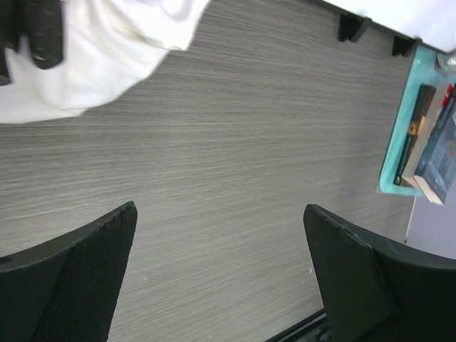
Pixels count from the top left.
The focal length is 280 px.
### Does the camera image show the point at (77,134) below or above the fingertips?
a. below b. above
b

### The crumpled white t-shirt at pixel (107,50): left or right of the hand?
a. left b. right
a

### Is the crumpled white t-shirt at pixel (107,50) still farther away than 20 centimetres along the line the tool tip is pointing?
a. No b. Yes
a

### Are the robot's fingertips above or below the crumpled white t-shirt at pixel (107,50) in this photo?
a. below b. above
a

